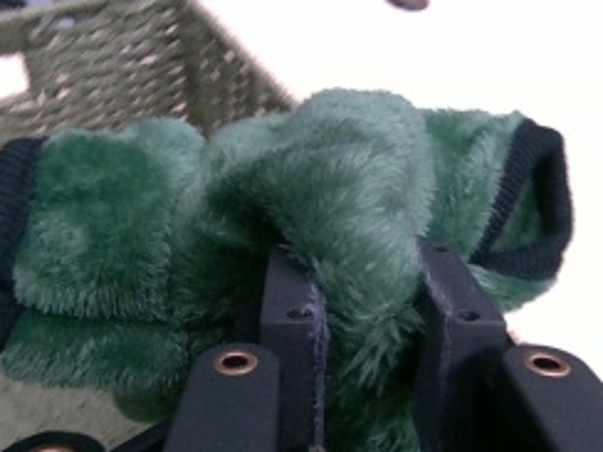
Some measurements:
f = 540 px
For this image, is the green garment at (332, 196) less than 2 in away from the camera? No
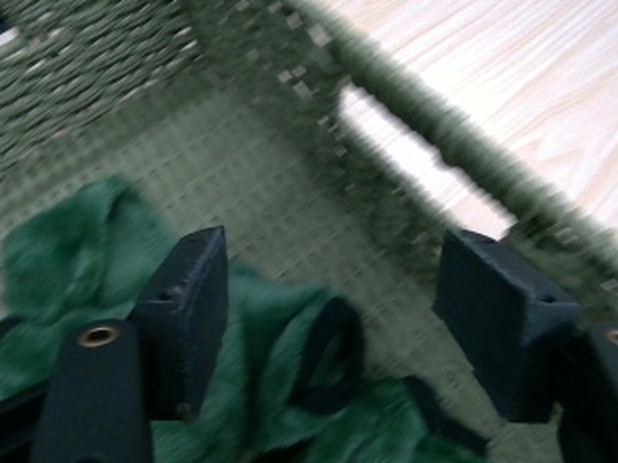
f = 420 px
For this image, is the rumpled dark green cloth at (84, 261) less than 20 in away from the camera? Yes
